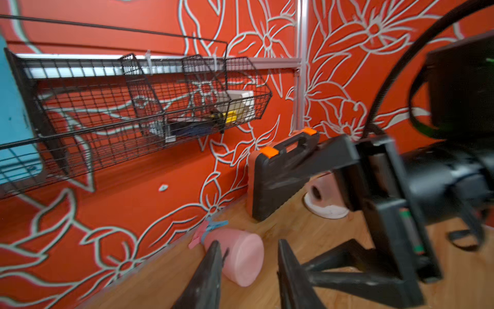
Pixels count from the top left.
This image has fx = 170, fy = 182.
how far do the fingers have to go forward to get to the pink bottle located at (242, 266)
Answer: Around 4.9 in to go.
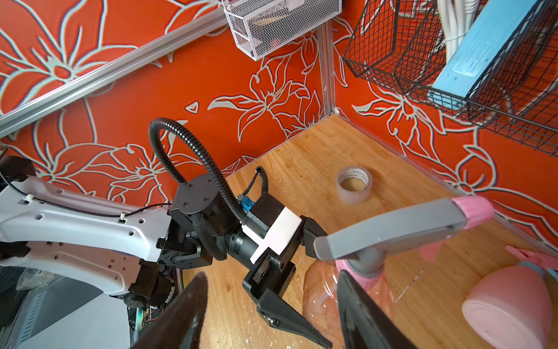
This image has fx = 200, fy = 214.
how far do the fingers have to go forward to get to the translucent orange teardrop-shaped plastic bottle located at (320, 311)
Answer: Around 1.6 in to go.
